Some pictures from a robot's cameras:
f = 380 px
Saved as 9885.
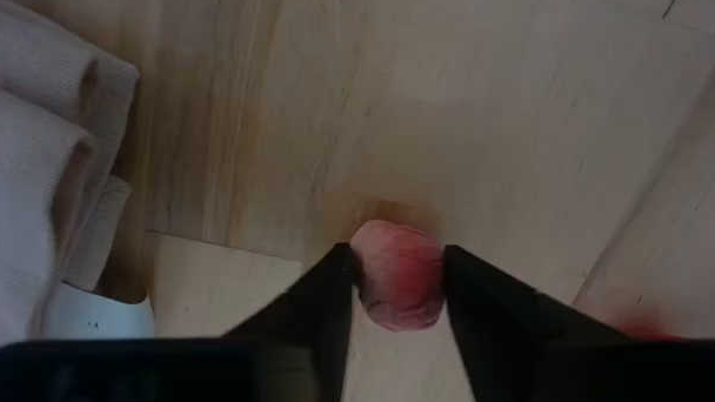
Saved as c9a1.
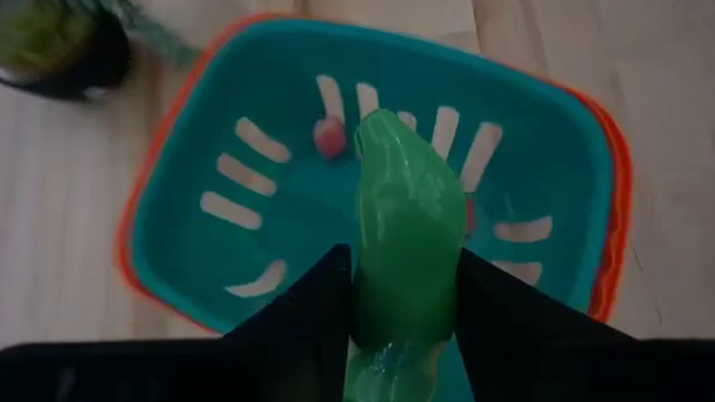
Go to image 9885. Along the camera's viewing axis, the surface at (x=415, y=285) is 10 centimetres out.
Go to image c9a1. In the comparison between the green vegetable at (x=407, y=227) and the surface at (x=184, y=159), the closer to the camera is the green vegetable at (x=407, y=227).
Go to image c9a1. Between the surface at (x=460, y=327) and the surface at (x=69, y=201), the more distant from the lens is the surface at (x=69, y=201).
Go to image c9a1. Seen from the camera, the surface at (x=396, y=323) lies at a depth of 9 centimetres.
